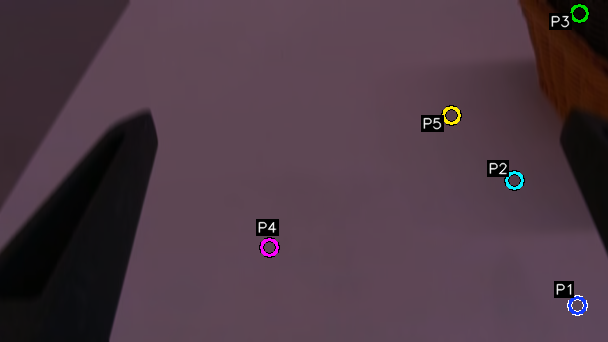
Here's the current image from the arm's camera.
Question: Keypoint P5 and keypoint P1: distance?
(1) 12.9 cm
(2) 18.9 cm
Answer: 2

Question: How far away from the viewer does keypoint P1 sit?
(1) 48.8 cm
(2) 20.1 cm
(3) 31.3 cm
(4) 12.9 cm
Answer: 3

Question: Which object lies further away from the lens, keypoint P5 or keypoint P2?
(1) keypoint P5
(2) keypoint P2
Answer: 1

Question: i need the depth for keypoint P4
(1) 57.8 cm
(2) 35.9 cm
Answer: 2

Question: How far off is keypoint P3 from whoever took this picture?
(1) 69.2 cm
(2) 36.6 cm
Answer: 2

